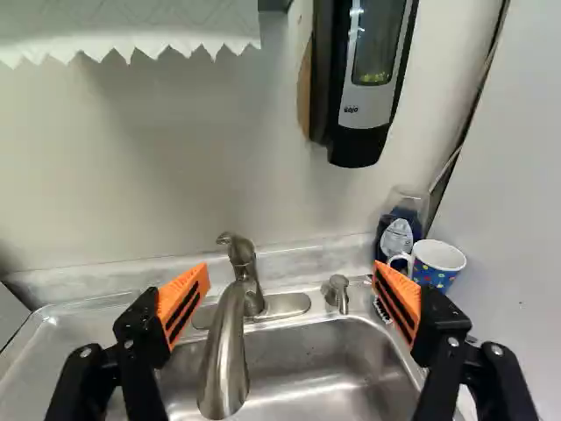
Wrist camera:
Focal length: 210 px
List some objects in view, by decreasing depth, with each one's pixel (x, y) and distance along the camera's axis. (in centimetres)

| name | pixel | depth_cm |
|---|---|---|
| stainless steel sink | [323, 364] | 50.1 |
| metal faucet | [334, 291] | 47.8 |
| blue dish soap bottle | [402, 221] | 43.1 |
| blue polka dot mug | [437, 263] | 38.5 |
| black soap dispenser | [361, 47] | 25.1 |
| metal faucet | [223, 385] | 19.8 |

